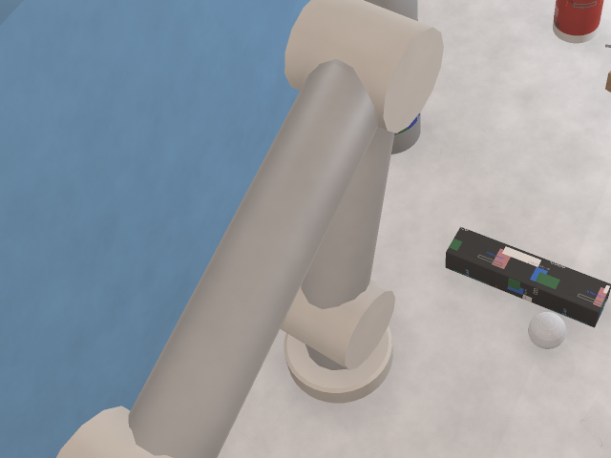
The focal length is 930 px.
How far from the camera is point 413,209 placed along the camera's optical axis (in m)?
1.228

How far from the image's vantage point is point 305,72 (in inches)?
32.08

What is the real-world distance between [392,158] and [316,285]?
36.9 cm

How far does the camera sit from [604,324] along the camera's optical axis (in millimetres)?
1100

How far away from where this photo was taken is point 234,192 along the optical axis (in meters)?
1.150

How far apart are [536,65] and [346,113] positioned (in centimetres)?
66.6

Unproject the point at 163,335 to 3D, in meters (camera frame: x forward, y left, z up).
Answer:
(1.101, 0.168, -0.126)

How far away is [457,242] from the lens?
1147mm

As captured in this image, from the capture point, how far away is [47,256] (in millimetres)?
842

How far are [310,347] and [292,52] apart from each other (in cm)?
37.4

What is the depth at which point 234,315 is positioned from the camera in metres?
0.703

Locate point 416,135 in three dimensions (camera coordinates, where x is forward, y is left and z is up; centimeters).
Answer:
(128.5, -15.3, 12.8)

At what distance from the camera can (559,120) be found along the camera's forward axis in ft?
4.216

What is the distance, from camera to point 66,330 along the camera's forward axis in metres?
0.909

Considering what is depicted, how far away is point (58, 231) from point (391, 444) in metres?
0.448

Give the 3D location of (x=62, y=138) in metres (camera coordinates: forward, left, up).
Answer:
(0.807, 0.211, 0.078)
